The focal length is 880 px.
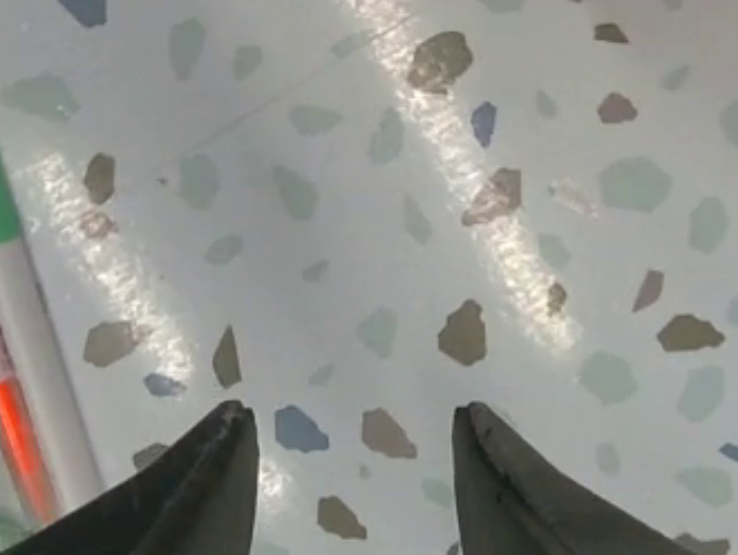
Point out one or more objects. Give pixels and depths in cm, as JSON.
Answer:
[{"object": "caddy", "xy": [347, 412], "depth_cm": 26.2}]

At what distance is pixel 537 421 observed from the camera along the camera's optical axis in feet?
0.880

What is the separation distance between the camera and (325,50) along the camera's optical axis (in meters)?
0.238

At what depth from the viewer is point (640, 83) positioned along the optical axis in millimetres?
248

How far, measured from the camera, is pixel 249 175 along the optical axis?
244 mm

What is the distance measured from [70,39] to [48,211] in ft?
0.152

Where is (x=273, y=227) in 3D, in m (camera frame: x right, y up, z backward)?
(-0.027, 0.014, -0.248)

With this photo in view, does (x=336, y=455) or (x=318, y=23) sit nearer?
(x=318, y=23)

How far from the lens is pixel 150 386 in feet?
0.836

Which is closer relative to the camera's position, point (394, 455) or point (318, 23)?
point (318, 23)

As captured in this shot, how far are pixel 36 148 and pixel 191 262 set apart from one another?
51mm

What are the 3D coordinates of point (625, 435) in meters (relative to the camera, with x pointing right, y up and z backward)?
(0.079, -0.049, -0.272)

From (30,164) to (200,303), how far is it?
0.059 m

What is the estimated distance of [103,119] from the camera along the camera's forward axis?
0.777ft

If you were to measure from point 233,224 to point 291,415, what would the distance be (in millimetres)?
59

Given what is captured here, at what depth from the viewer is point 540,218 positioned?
9.99 inches

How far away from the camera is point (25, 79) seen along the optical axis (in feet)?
0.764

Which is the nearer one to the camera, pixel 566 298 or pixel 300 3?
pixel 300 3
